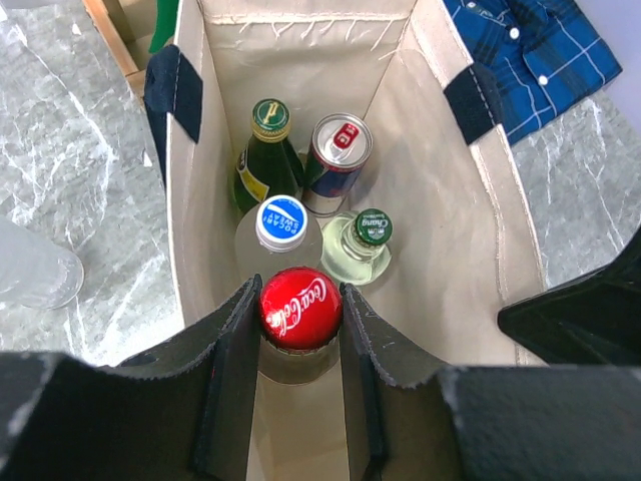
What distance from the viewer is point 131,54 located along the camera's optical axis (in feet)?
1.51

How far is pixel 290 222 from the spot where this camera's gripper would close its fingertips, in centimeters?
8.6

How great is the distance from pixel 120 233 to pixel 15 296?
0.12 m

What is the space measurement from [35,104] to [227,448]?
1.659 feet

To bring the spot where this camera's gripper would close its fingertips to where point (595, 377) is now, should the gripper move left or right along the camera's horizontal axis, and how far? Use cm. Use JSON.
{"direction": "right", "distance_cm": 2.9}

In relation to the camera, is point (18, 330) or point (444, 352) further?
point (18, 330)

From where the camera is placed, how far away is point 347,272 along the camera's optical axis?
0.32 metres

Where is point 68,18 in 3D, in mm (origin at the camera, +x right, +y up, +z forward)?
(-306, 274, 473)

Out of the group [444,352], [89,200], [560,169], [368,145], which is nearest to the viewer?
[444,352]

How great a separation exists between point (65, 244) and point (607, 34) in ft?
2.47

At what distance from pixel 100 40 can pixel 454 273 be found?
0.49 meters

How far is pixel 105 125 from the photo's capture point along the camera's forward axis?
0.45 meters

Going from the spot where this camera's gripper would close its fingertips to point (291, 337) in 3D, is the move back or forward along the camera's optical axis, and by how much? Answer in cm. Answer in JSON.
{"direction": "back", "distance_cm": 3.0}

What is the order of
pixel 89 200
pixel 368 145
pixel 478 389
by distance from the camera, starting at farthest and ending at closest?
pixel 89 200
pixel 368 145
pixel 478 389

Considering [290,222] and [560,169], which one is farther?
[560,169]

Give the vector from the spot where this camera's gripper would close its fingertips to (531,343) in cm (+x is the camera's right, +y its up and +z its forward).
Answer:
(11.1, -3.2, 4.2)

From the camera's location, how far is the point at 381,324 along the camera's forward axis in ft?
0.33

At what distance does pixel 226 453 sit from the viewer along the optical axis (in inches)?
3.52

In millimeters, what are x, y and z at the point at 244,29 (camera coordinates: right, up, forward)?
(-44, 127, 231)

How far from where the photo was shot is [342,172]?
1.106ft

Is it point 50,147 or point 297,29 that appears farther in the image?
point 50,147

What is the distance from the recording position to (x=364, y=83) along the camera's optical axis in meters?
0.30

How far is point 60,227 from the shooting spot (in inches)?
16.18

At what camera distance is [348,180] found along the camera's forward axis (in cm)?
35.8

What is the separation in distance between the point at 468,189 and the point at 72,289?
0.37 metres

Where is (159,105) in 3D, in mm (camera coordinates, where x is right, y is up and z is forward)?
(-74, 64, 181)

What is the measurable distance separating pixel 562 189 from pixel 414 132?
332 millimetres
